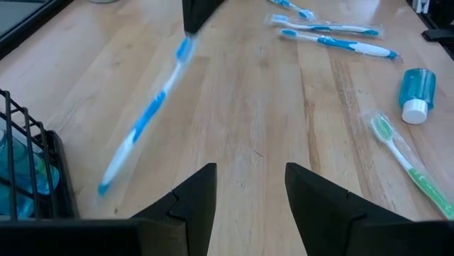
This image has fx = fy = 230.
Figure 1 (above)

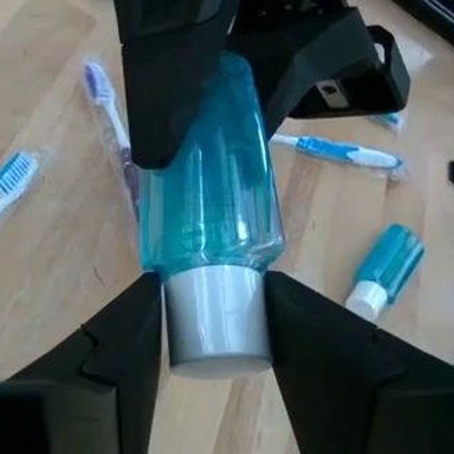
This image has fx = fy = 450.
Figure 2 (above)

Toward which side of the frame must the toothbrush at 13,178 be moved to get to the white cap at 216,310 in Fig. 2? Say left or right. Right
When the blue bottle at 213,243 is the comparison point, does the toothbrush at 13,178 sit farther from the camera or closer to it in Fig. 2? Farther
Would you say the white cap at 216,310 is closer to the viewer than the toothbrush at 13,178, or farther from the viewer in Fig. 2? Closer
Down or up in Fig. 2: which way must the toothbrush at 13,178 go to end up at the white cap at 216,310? Down
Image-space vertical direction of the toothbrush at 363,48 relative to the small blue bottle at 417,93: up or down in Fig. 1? Up
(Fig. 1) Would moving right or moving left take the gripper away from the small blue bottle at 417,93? Left
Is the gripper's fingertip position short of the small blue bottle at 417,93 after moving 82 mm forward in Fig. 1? Yes
